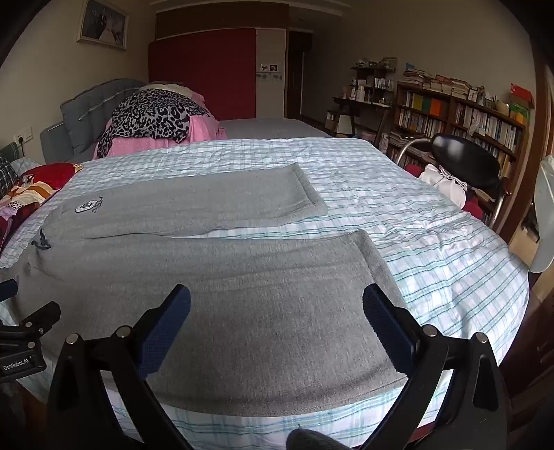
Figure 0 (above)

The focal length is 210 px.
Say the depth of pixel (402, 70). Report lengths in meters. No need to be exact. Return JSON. {"answer_m": 1.82}
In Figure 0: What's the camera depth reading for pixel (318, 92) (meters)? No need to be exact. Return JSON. {"answer_m": 4.03}
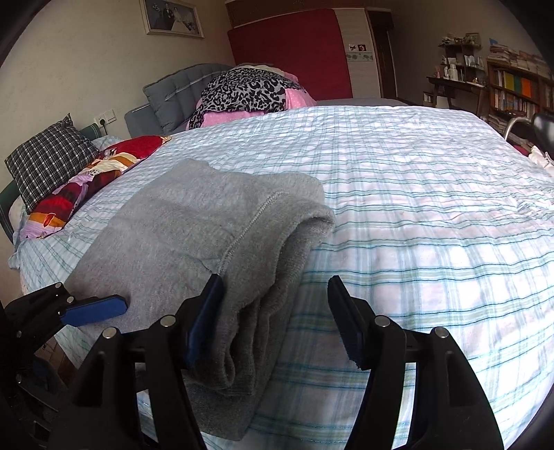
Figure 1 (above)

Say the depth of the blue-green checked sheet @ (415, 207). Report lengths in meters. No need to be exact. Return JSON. {"answer_m": 0.20}
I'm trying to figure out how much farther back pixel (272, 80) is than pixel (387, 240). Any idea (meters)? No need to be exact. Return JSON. {"answer_m": 0.79}
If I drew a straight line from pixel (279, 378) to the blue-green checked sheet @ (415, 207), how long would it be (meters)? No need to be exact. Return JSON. {"answer_m": 0.21}
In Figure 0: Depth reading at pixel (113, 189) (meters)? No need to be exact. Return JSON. {"answer_m": 0.47}
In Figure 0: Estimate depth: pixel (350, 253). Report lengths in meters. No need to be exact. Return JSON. {"answer_m": 0.27}
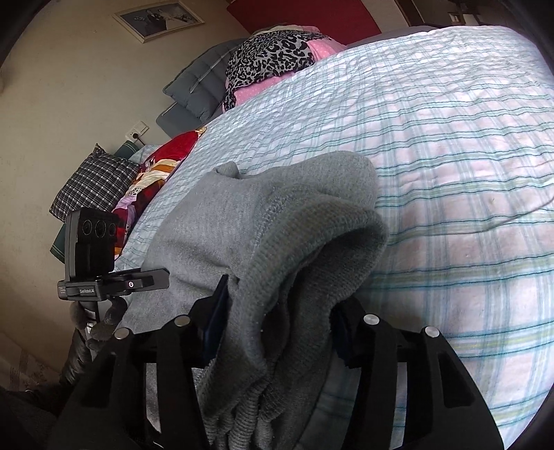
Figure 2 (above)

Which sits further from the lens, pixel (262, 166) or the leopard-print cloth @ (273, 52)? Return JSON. {"answer": "leopard-print cloth @ (273, 52)"}
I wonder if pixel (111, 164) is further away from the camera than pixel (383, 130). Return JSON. {"answer": true}
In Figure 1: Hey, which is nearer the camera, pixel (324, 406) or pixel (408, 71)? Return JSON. {"answer": "pixel (324, 406)"}
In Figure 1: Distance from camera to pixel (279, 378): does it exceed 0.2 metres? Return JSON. {"answer": false}
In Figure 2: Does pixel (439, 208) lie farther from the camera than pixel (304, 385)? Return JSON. {"answer": true}
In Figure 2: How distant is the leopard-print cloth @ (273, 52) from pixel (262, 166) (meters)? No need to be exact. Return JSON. {"answer_m": 0.88}
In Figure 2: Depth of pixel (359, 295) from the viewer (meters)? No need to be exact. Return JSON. {"answer_m": 0.11}
